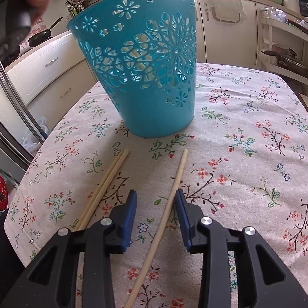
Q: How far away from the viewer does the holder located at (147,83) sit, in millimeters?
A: 117
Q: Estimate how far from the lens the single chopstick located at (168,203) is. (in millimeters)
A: 125
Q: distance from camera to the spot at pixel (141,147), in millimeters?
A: 176
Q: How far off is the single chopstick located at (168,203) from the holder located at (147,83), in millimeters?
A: 110
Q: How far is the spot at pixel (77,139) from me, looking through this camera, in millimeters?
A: 214
